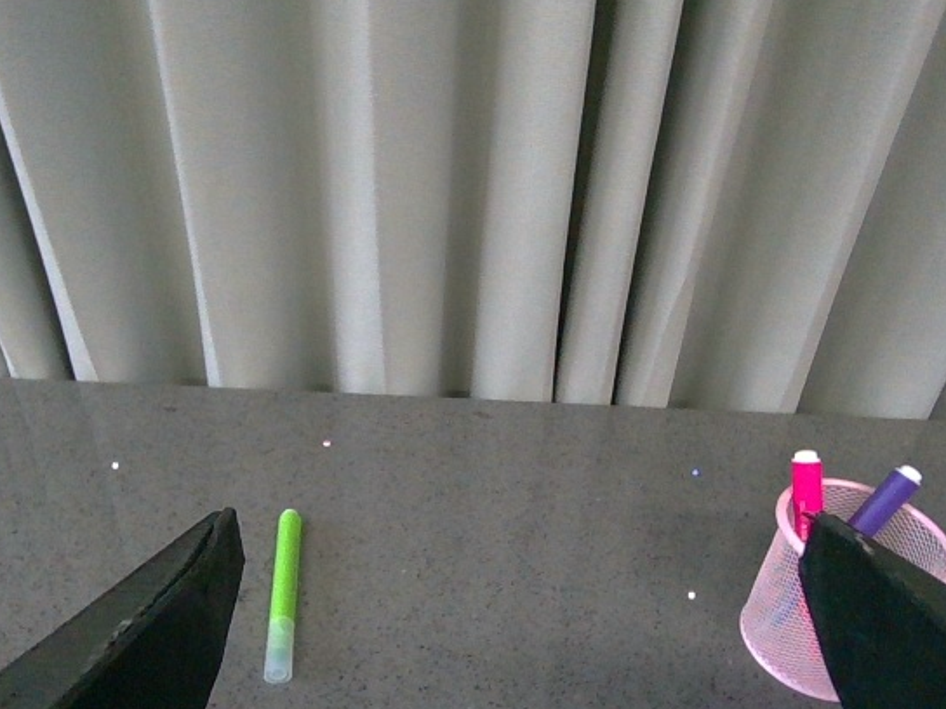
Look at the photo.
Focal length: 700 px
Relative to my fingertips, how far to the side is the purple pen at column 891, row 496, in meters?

For the purple pen at column 891, row 496: 0.231 m to the right.

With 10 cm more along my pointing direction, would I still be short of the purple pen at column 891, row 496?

Yep.

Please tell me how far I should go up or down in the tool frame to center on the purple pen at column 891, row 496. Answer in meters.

The up/down offset of the purple pen at column 891, row 496 from the tool axis, in the gripper's frame, is 0.166 m down.

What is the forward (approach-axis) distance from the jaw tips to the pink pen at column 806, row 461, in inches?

About 8.9 in, forward only.

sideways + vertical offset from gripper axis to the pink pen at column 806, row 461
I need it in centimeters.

The sideways and vertical offset from the gripper's axis to the pink pen at column 806, row 461 is 18.3 cm to the right and 14.8 cm down.

